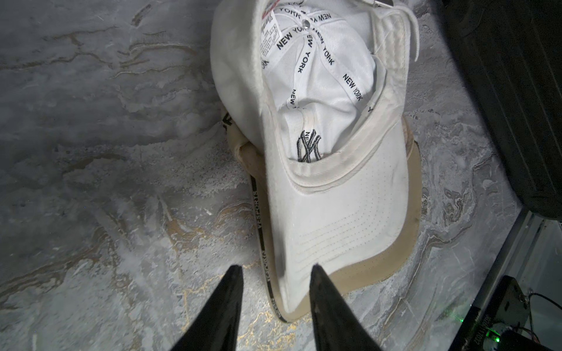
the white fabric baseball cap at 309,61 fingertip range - 161 mm
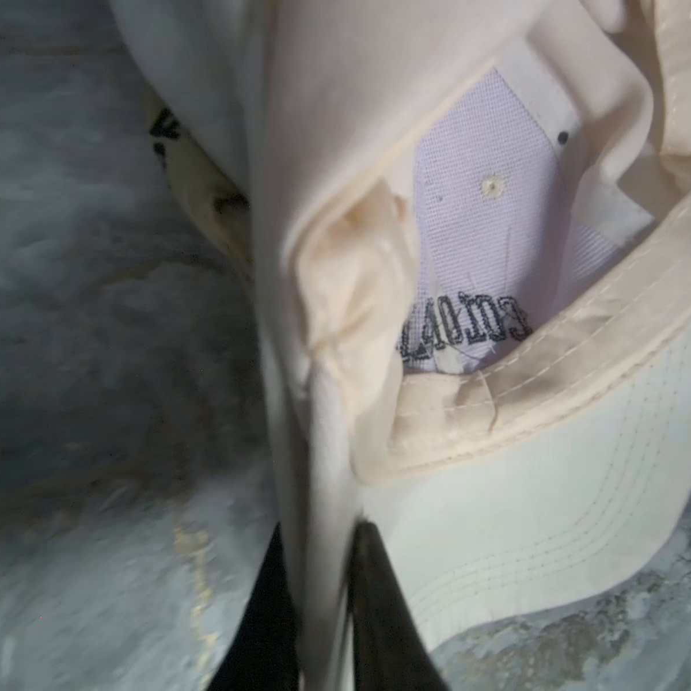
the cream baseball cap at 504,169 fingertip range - 148 mm
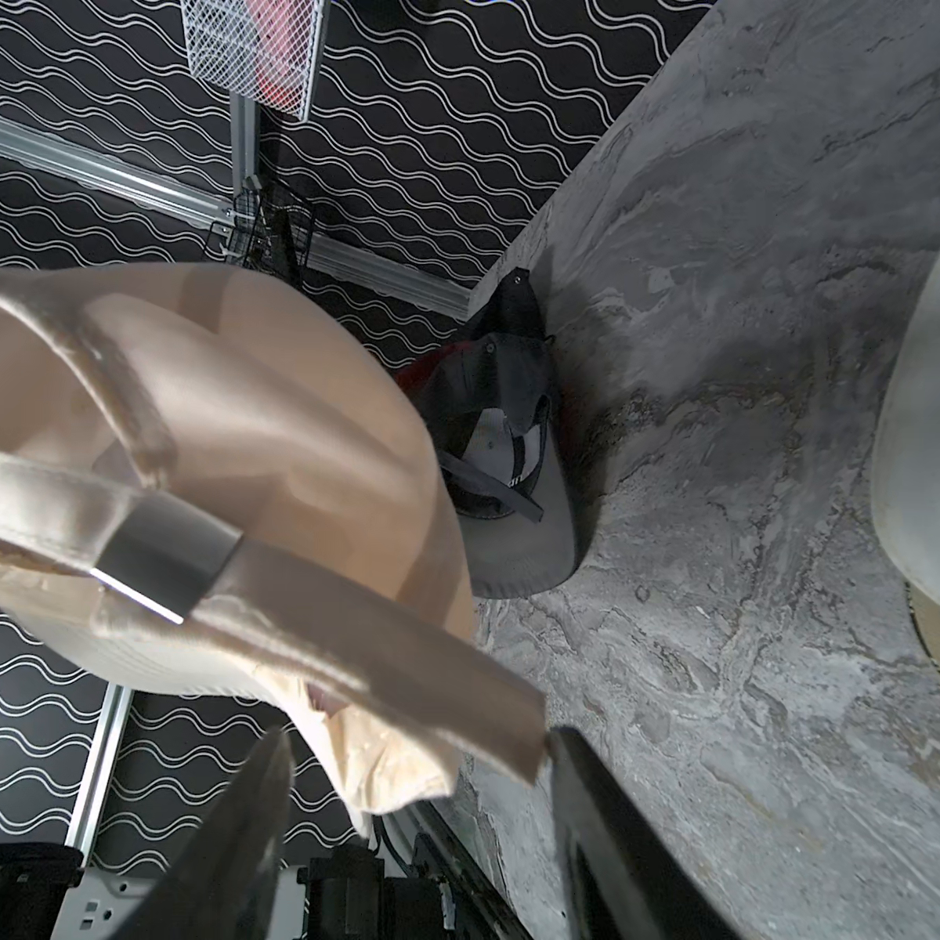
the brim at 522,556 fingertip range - 404 mm
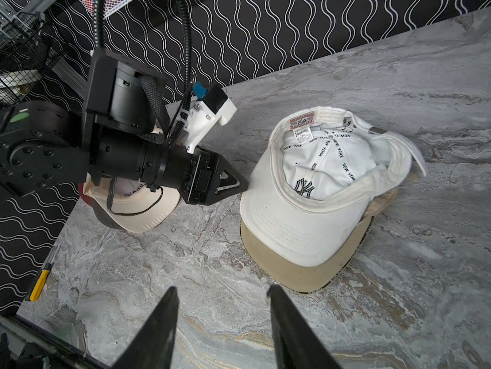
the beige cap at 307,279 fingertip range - 241 mm
